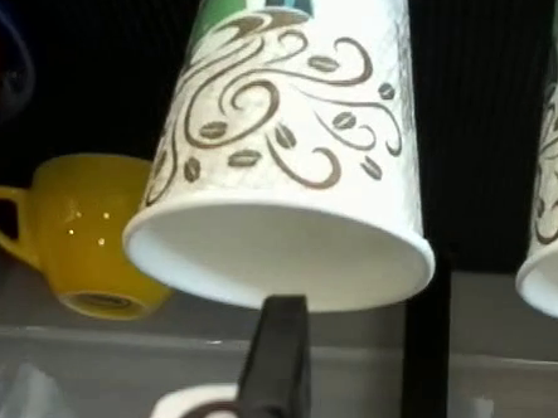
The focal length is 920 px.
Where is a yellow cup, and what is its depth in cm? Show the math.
Pixel: (76, 203)
Edges: (56, 158), (81, 312)
Size in the image = sqrt((81 - 56)^2 + (312 - 158)^2) = 156 px
Physical size: about 7.8 cm
Distance from the camera = focal length * physical size / size in the image = 920 * 7.8 / 156 = 46.0 cm
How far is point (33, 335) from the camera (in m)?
0.517
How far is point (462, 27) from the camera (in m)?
0.335
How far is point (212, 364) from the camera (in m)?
0.519
